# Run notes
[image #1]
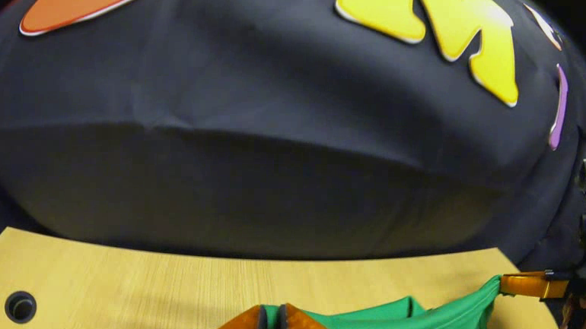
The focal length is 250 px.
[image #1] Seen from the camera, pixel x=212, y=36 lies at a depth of 0.180 m.
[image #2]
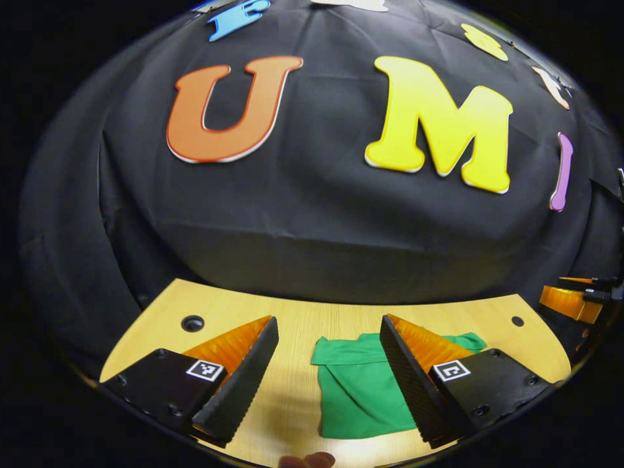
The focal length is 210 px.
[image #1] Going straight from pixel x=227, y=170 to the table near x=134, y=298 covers 0.182 m.
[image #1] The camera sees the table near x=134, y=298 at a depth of 0.174 m.
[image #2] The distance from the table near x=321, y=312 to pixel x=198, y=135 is 0.494 m.
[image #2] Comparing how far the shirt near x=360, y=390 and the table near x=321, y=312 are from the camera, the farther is the table.
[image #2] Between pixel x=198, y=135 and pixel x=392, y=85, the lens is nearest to pixel x=392, y=85.
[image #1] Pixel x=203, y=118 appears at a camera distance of 0.200 m.
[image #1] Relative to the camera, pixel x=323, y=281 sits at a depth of 0.262 m.
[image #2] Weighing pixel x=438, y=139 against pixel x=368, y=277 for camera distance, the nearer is pixel x=438, y=139.
